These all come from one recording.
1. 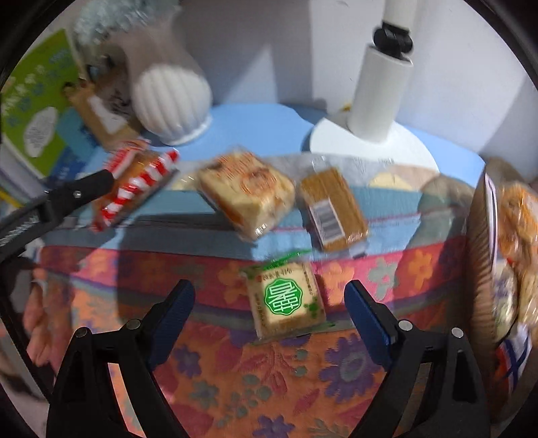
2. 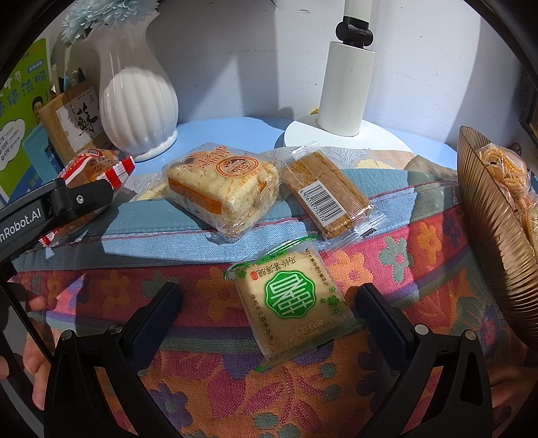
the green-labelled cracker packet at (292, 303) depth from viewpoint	8.6 cm
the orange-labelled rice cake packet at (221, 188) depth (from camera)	10.8 cm
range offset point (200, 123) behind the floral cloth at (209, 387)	17.0 cm
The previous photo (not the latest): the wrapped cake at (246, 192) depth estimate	13.9 cm
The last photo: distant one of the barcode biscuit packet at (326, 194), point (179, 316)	the barcode biscuit packet at (326, 194)
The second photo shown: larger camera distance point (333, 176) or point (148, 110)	point (148, 110)
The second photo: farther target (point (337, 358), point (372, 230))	point (372, 230)
